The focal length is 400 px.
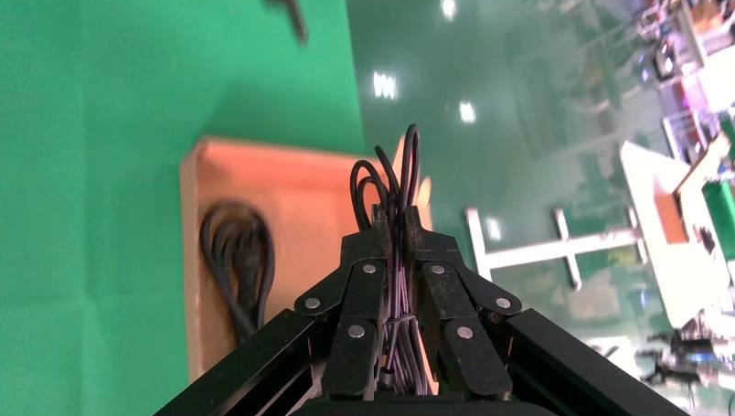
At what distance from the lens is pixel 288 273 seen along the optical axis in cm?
34.3

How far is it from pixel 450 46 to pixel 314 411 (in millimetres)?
2168

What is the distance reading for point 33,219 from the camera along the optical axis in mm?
237

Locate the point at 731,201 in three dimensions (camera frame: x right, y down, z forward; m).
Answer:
(2.674, -0.047, 2.885)

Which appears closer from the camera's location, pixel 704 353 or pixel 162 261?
pixel 162 261

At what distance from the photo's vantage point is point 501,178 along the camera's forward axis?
2.056 metres

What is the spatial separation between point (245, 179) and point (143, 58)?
0.119 m

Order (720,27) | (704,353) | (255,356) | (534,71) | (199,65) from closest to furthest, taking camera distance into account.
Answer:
(255,356), (199,65), (704,353), (534,71), (720,27)

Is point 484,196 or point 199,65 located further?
point 484,196

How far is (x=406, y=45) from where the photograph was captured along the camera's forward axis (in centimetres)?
172.3

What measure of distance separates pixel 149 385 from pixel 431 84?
173.9 centimetres

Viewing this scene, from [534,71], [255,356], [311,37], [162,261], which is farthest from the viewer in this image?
[534,71]

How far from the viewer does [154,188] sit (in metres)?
0.289

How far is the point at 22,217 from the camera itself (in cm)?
23.4

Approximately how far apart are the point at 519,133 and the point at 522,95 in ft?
1.139

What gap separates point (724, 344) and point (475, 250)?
42.86 inches

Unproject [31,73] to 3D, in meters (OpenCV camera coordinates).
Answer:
(-0.216, -0.086, 0.256)

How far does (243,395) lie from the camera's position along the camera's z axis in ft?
0.257

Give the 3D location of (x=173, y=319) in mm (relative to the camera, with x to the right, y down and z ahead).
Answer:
(-135, 77, 275)

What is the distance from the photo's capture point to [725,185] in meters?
2.958

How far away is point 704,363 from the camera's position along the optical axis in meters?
1.488

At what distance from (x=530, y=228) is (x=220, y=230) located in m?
2.068
